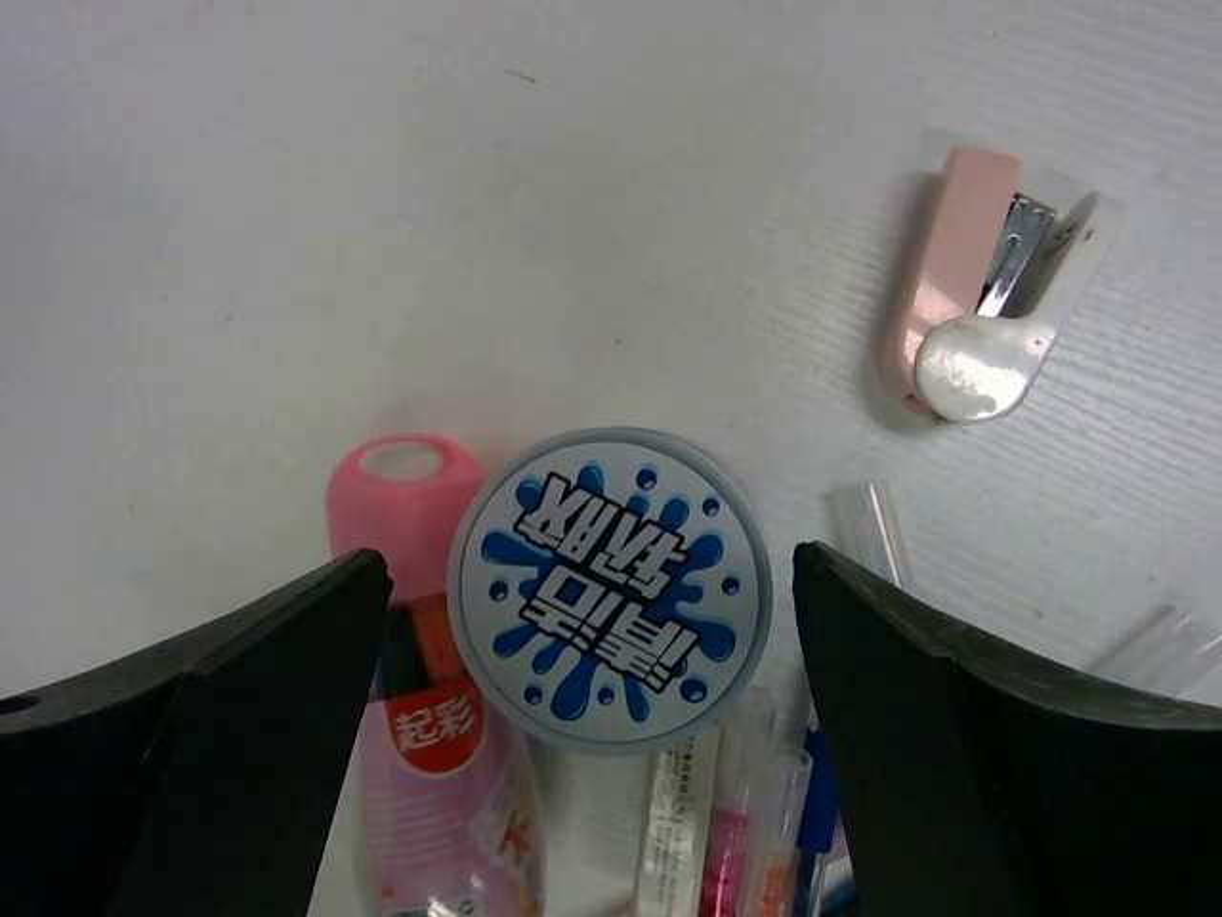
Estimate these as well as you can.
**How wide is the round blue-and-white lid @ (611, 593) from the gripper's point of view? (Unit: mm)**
60 millimeters

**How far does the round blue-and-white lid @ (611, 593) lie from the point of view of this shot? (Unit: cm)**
14.3 centimeters

